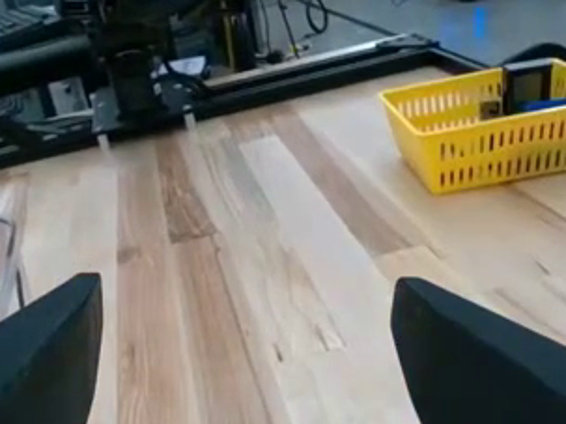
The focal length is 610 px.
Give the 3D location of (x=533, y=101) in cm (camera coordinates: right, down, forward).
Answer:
(20.3, -9.2, 53.2)

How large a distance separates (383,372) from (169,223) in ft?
0.815

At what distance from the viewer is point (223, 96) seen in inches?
30.28

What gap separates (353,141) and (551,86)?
174mm

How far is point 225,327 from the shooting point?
37.6 centimetres

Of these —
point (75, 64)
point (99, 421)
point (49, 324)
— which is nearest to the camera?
point (49, 324)

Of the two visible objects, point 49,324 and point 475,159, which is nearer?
point 49,324

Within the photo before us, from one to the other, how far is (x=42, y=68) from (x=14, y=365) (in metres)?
1.090

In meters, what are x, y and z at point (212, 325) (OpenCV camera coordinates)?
(-0.046, 0.071, 0.380)

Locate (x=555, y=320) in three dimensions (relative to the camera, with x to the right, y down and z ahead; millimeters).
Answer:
(144, 58, 349)

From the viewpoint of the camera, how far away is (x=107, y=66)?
27.26 inches

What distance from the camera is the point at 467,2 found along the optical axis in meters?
5.014

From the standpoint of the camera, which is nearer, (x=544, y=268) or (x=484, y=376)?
(x=484, y=376)

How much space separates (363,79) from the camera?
0.780 meters

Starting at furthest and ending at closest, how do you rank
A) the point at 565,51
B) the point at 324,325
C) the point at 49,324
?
the point at 565,51, the point at 324,325, the point at 49,324

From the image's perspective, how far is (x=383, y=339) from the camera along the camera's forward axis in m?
0.352

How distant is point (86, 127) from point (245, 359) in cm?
46.8

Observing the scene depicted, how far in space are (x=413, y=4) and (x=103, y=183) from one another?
5.068 metres

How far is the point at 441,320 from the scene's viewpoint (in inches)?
3.66

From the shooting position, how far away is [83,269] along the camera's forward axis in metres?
0.461

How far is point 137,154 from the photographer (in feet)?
2.212

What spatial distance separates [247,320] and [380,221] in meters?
0.141

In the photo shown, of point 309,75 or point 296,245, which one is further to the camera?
point 309,75
